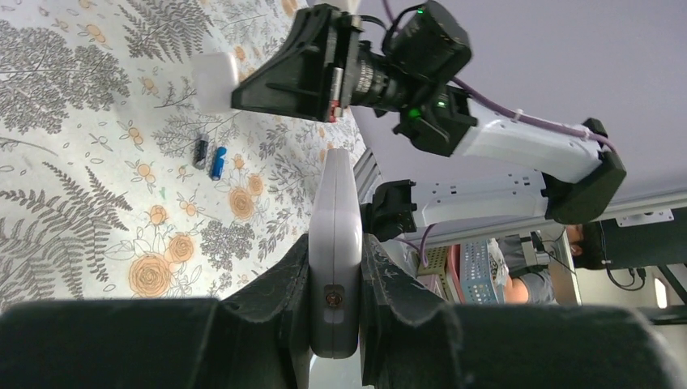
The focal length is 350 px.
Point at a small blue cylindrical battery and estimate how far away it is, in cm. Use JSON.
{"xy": [218, 166], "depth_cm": 40.0}
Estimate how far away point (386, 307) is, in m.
0.074
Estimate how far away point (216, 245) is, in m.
0.382
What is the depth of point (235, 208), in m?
0.420
